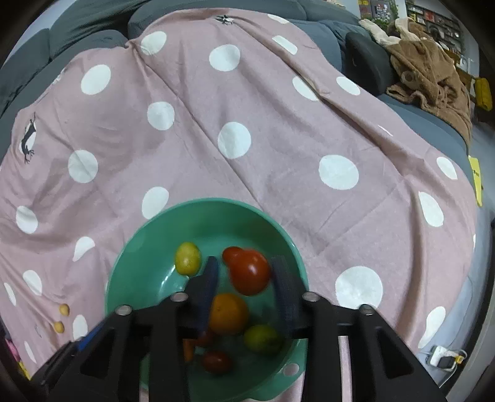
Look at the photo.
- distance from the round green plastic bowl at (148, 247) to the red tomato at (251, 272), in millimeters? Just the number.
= 154
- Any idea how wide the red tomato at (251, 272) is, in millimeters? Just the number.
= 28
